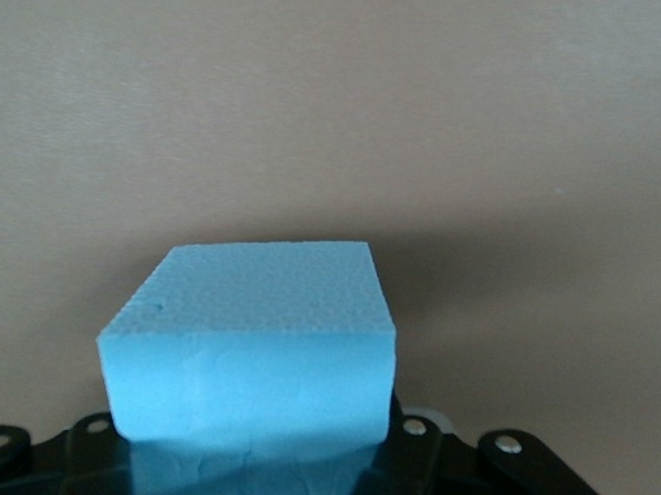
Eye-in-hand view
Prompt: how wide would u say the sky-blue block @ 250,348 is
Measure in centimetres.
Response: Around 6.1 centimetres across.

